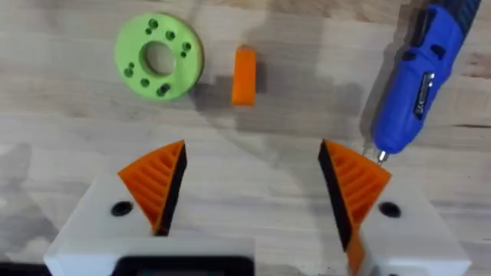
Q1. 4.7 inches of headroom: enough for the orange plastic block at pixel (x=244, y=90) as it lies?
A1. Yep

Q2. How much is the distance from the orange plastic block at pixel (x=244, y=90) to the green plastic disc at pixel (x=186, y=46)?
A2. 3.8 inches

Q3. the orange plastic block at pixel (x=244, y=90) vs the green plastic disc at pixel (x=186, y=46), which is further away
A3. The green plastic disc

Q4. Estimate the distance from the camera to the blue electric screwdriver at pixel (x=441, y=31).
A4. 10.7 inches

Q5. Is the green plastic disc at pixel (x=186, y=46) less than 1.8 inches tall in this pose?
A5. Yep

